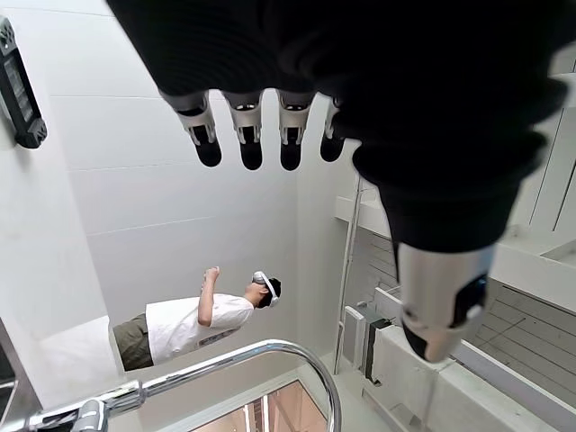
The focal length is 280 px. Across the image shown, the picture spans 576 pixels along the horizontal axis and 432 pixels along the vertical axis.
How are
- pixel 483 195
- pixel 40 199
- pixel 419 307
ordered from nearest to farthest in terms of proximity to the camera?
pixel 483 195 < pixel 419 307 < pixel 40 199

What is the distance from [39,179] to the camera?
53.6 cm

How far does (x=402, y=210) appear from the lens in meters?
0.062

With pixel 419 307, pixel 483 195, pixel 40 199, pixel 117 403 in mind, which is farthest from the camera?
pixel 40 199

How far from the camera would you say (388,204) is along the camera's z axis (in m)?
0.064

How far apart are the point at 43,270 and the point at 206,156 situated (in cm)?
49.7

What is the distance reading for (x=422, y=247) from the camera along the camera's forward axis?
65mm

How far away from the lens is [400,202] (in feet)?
0.201

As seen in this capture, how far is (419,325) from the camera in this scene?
2.99 inches

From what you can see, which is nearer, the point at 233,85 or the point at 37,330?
the point at 233,85

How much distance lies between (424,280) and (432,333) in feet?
0.054

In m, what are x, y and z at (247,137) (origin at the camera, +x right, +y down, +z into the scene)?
(-0.024, -0.049, 0.144)

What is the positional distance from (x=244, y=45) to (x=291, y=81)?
1.6cm

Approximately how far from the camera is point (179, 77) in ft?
0.245

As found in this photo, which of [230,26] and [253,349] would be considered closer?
[230,26]

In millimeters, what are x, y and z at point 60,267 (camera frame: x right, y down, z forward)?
(-467, 71, 567)

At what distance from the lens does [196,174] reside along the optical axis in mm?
1218

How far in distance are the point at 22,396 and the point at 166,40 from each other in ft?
1.491

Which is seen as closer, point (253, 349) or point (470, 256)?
point (470, 256)

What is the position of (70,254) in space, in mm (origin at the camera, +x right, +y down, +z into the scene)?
(-555, 55, 705)

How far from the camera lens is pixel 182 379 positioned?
387 mm

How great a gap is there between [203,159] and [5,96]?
499 millimetres
